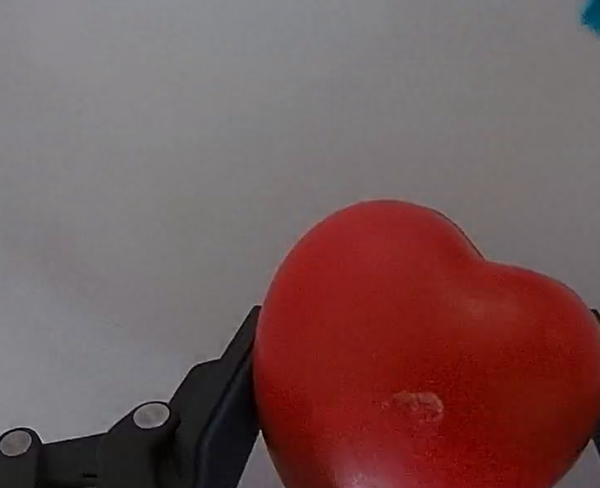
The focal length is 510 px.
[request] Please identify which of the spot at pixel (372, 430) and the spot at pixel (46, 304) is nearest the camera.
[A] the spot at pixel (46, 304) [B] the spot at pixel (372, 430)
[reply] [B] the spot at pixel (372, 430)
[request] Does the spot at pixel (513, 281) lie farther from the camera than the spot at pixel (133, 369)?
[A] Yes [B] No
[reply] [B] No
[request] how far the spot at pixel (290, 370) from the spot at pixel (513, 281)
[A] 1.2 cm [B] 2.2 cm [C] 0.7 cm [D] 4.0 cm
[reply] [D] 4.0 cm
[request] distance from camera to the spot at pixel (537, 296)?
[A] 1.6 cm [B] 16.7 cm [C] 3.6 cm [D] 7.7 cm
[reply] [D] 7.7 cm
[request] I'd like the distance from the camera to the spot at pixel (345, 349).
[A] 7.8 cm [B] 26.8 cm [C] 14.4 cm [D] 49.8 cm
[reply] [A] 7.8 cm
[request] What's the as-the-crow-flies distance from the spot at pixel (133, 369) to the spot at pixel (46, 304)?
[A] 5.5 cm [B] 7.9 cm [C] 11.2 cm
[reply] [A] 5.5 cm
